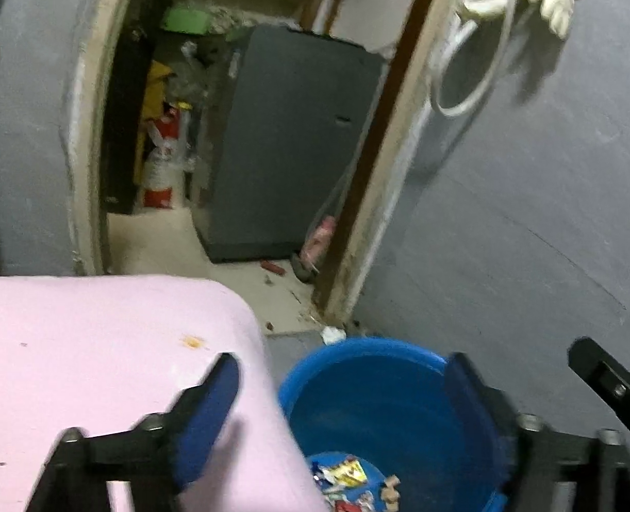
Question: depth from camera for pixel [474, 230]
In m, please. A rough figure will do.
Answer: 0.68 meters.

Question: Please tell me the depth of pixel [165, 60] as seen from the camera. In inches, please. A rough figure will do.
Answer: 46 inches.

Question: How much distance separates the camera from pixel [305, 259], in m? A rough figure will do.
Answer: 1.22 meters.

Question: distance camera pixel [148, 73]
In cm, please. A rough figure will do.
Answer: 107 centimeters.

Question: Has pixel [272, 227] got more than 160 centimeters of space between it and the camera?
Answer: No.

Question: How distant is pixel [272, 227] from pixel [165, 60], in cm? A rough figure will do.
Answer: 100 centimeters.

